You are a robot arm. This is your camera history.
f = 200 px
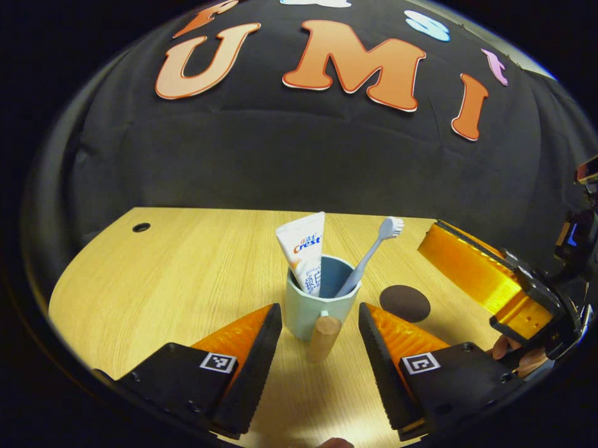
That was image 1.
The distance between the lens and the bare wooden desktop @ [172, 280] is 29.7 centimeters.
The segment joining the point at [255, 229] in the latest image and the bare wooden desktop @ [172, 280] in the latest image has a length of 25.1 centimeters.
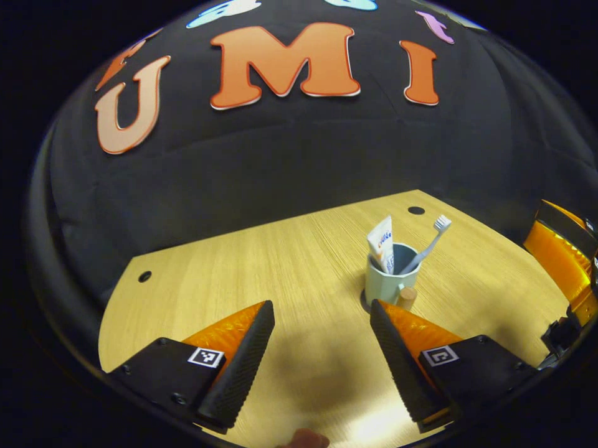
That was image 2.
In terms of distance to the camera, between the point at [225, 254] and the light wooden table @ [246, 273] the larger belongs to the point at [225, 254].
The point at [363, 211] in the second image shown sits 51.0 centimeters from the camera.
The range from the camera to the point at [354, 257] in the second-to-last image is 41.9 centimeters.
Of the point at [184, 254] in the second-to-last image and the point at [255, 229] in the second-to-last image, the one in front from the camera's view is the point at [184, 254] in the second-to-last image.
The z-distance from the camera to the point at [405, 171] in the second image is 51.3 centimeters.
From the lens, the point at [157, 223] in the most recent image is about 43.1 centimeters away.
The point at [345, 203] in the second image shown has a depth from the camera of 54.1 centimeters.
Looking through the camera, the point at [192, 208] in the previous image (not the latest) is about 55.6 centimeters away.
